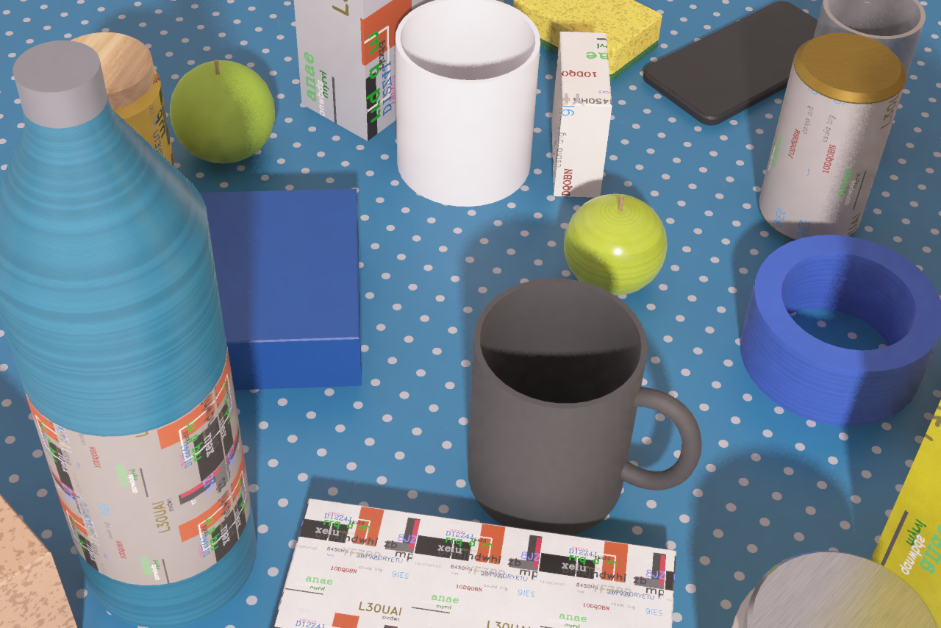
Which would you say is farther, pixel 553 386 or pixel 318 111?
pixel 318 111

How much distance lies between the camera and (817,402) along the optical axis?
77.6 cm

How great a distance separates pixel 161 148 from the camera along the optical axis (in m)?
0.840

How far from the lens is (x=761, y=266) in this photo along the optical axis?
803mm

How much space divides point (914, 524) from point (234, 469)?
32.6 centimetres

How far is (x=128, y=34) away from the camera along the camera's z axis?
1.016 metres

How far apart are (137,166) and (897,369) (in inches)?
17.26

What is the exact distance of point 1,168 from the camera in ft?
2.996

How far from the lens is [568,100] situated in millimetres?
855

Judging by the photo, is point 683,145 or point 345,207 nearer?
point 345,207

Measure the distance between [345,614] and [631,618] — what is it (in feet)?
0.454

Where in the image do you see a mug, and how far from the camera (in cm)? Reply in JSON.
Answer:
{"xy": [465, 118], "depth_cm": 84.7}

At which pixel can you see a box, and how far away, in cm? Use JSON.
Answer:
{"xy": [581, 114], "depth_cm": 85.8}

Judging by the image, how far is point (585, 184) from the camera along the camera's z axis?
90.1 cm

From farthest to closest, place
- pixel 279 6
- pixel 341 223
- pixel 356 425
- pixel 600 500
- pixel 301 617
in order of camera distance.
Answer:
pixel 279 6
pixel 341 223
pixel 356 425
pixel 600 500
pixel 301 617

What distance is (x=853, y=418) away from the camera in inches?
30.73

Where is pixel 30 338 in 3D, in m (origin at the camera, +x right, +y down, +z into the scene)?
(-0.171, 0.010, 0.537)

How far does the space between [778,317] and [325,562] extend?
28.7 centimetres

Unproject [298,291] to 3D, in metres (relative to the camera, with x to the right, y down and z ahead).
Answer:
(-0.098, -0.013, 0.787)
